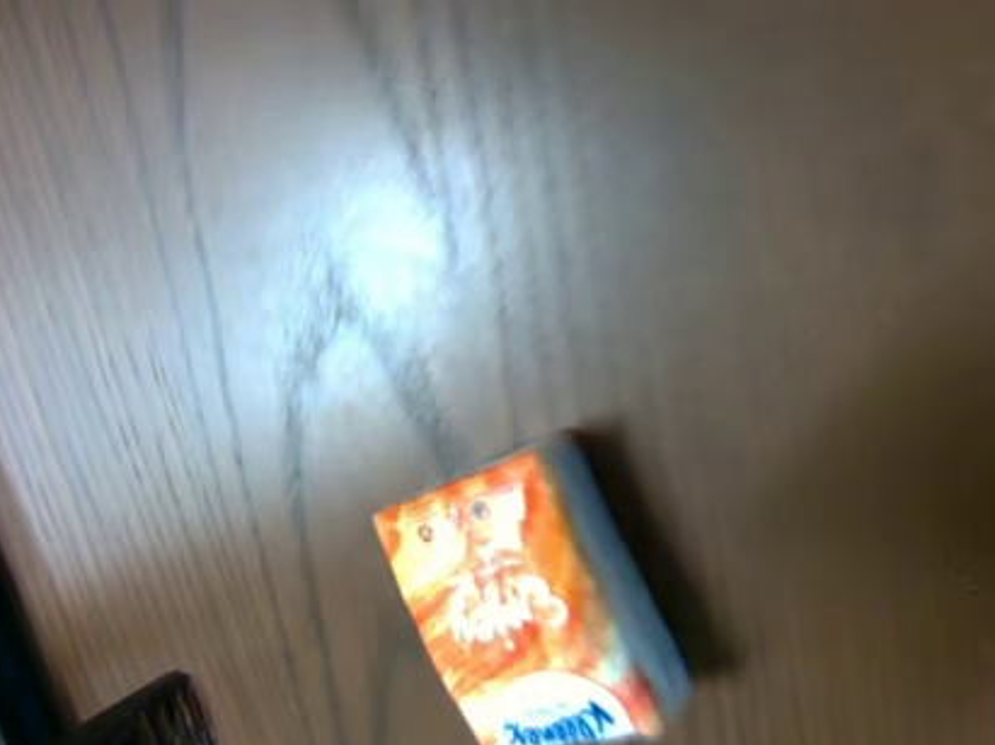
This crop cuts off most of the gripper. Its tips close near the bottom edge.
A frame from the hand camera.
Q: How far left or right of the fingertips is the orange packet?
A: Left 8 mm
Q: How far does the TCP still need to travel forward to reach the level of the orange packet?
A: Approx. 73 mm
